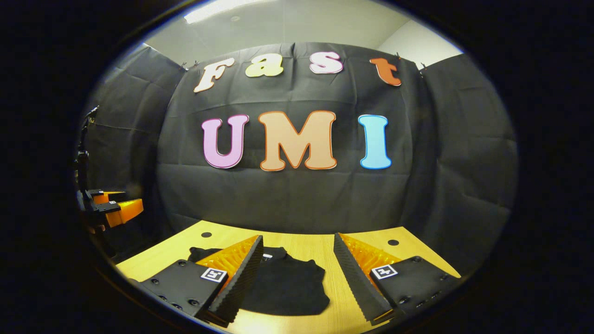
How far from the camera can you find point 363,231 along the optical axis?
27.33 inches

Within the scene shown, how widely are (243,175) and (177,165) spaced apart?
488 mm

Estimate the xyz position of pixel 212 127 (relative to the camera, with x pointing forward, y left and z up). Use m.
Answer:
(0.698, 0.441, 0.332)

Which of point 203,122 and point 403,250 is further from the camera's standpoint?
point 203,122

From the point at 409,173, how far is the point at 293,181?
62.1 cm

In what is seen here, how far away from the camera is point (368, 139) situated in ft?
2.118

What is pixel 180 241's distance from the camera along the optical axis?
499 millimetres

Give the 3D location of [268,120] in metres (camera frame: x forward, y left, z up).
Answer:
(0.670, 0.119, 0.330)

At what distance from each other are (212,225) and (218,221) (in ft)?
0.143

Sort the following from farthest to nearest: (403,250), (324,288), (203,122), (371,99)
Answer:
(203,122)
(371,99)
(403,250)
(324,288)

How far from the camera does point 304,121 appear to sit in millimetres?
662

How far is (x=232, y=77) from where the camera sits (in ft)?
2.143

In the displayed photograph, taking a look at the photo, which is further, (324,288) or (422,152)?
(422,152)

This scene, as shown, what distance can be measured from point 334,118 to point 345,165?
25.4cm

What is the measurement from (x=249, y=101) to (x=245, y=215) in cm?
68.0

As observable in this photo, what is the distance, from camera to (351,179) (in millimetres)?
674

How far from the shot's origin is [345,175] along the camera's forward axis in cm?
67.4

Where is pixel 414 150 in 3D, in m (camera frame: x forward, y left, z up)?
(0.623, -0.654, 0.195)

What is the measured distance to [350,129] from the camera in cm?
64.8

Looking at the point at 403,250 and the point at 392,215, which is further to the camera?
the point at 392,215

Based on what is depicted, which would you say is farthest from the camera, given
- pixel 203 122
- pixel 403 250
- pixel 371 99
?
pixel 203 122

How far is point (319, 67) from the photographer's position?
627mm

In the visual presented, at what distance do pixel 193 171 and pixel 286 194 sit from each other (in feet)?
1.820
